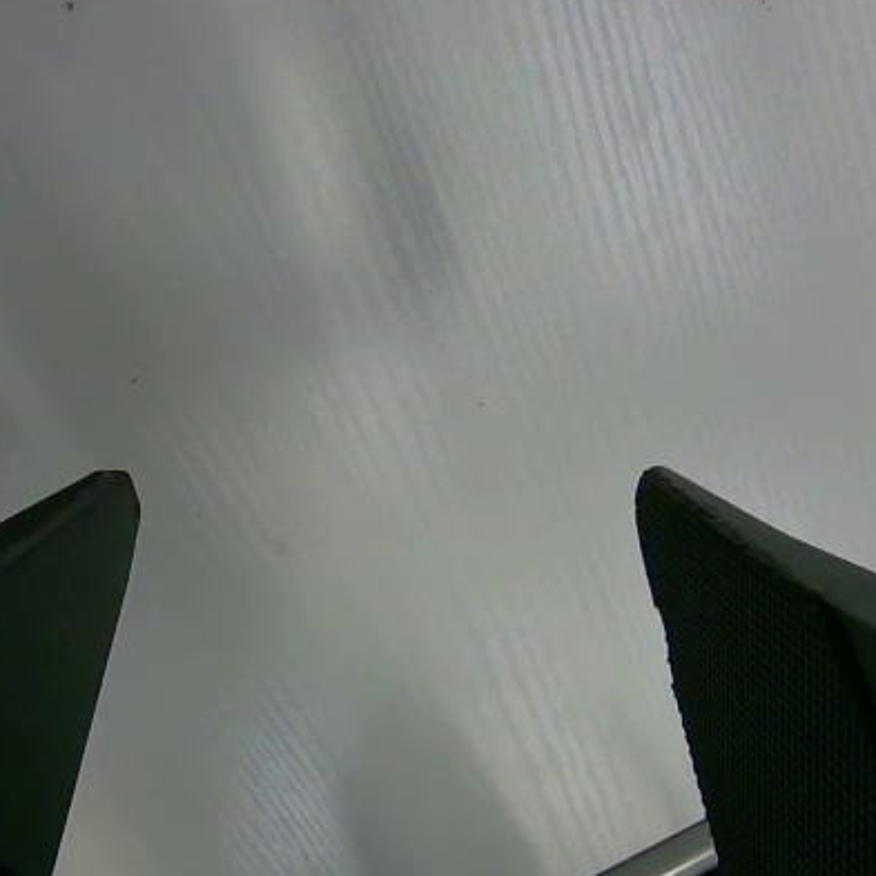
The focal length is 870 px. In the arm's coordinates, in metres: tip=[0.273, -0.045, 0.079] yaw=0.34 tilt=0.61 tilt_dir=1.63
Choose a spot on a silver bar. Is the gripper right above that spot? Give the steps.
Silver bar: at (685, 857)
Where the gripper would land: (328, 382)
Error right in the image ≈ 0.119 m
Error up in the image ≈ -0.178 m
Image right, in the arm's axes = (cos(yaw), sin(yaw)) = (cos(0.34), sin(0.34)) = (0.943, 0.333)
Image up, in the arm's axes = (-sin(yaw), cos(yaw)) = (-0.333, 0.943)
Move = error right · image right + error up · image up = 0.119 · (0.943, 0.333) + (-0.178) · (-0.333, 0.943) = (0.171, -0.128) m
Goal = tip + move = (0.273, -0.045) + (0.171, -0.128) = (0.444, -0.173) m
Length of the move = √(0.171² + (-0.128)²) = 0.214 m
Lined up (within 0.02 m)? 0.214 ≥ 0.02, so no
